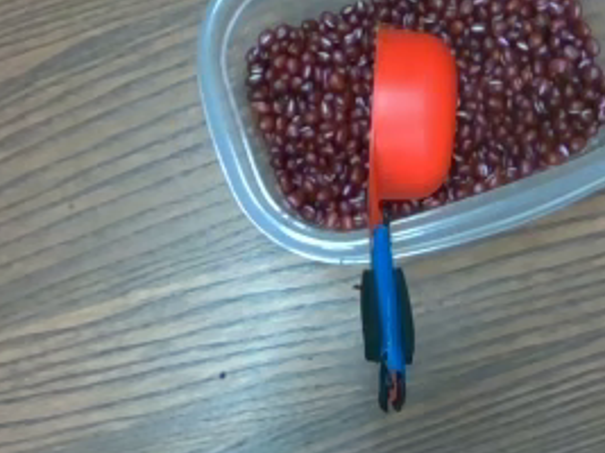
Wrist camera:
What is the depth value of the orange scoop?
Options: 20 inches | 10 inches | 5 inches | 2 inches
10 inches
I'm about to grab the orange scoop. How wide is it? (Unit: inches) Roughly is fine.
1 inch
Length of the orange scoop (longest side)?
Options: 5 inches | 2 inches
2 inches
